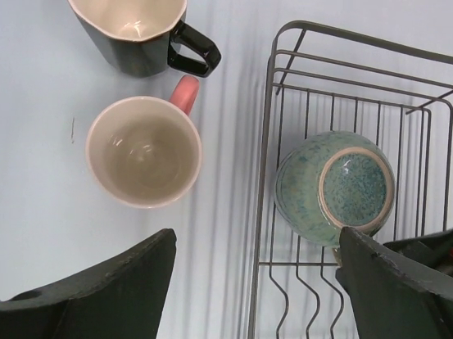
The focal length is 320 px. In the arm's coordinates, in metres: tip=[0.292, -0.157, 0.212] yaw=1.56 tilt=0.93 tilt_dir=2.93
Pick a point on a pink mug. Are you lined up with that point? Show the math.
Pink mug: at (143, 150)
Where the gripper would land if it went straight down: (210, 218)
Error right in the picture ≈ -0.068 m
Error up in the picture ≈ 0.069 m
Picture right, in the arm's axes = (cos(yaw), sin(yaw)) = (cos(1.56), sin(1.56)) = (0.011, 1.000)
Picture up, in the arm's axes = (-sin(yaw), cos(yaw)) = (-1.000, 0.011)
Move = error right × picture right + error up × picture up = -0.068 × (0.011, 1.000) + 0.069 × (-1.000, 0.011) = (-0.070, -0.067) m
New position = tip + move = (0.292, -0.157) + (-0.070, -0.067) = (0.222, -0.224) m
Length of the move = √((-0.070)² + (-0.067)²) = 0.097 m
Lined up (within 0.02 m)? 0.097 ≥ 0.02, so no
